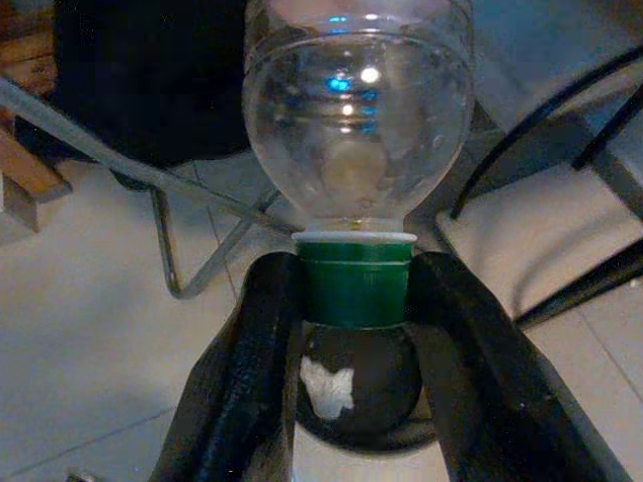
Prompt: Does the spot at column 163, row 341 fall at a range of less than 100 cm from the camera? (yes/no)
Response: yes

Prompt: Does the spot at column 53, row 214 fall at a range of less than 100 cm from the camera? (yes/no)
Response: yes

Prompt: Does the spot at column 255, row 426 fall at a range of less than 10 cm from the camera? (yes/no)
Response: yes

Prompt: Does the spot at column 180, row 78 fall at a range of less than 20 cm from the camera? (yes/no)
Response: no

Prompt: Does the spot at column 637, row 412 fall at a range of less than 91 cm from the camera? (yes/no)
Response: yes

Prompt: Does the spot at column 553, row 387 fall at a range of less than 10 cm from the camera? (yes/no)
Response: yes

